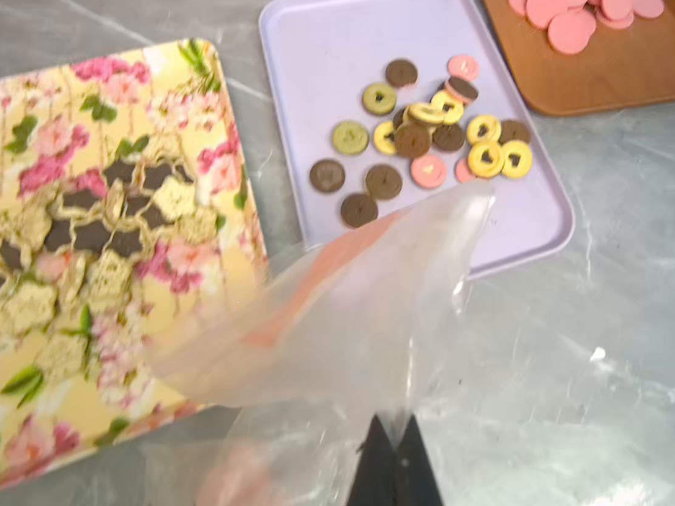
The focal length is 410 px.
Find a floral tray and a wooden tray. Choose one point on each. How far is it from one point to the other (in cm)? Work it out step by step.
Floral tray: at (100, 212), depth ≈ 31.1 cm
Wooden tray: at (647, 63), depth ≈ 42.9 cm
Offset across the image ≈ 50.6 cm
Depth offset = 42.9 − 31.1 = 11.8 cm
Straight-line distance = √(offset across the image² + depth offset²) = √(50.6² + 11.8²) = 52.0 cm
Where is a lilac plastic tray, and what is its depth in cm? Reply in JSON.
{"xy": [333, 35], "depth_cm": 41.4}
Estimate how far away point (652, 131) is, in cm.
39.8
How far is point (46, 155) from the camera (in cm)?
33.4
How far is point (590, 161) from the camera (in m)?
0.378
